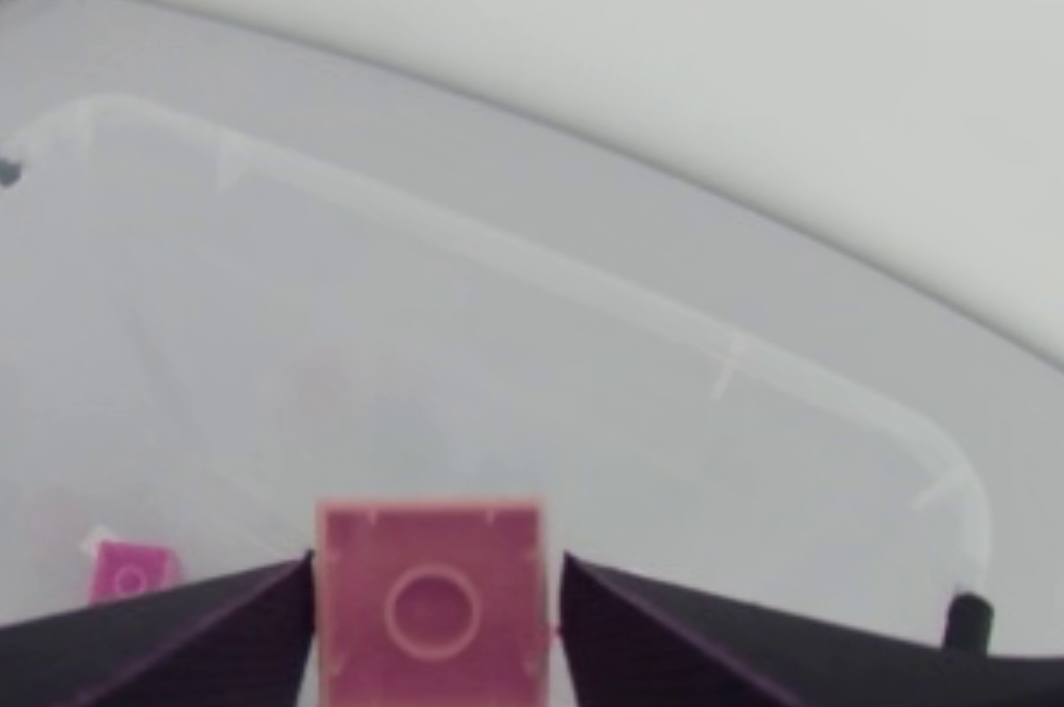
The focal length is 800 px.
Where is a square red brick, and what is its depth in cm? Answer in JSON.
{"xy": [428, 614], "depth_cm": 12.2}
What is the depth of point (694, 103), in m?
0.45
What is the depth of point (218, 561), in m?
0.32
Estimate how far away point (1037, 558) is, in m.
0.32
